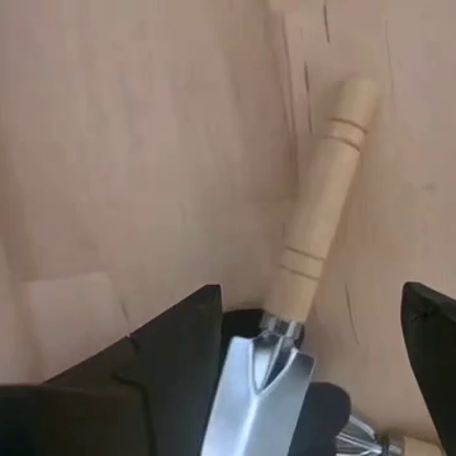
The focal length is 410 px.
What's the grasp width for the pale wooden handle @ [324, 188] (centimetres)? 1.7 centimetres wide.
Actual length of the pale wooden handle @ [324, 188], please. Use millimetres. Looks like 96 millimetres.
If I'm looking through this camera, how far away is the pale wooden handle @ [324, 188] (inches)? 6.2 inches, roughly.
